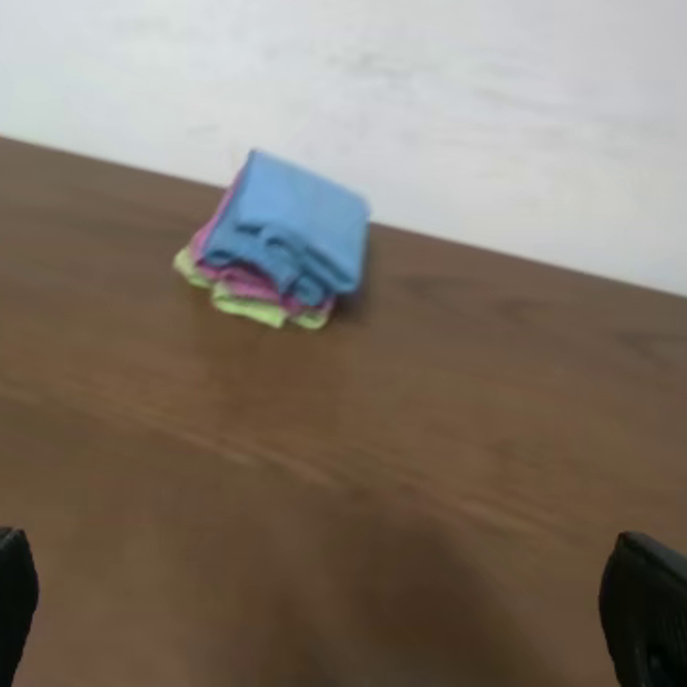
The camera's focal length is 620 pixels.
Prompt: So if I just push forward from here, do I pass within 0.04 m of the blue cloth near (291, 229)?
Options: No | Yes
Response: No

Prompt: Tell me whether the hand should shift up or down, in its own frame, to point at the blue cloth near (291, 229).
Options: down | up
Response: down

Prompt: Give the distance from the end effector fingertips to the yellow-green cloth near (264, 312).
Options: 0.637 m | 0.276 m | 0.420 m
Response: 0.420 m

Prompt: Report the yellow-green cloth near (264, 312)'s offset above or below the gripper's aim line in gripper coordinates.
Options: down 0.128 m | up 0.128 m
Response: down 0.128 m

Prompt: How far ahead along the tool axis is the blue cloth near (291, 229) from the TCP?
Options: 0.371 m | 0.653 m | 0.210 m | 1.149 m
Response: 0.371 m

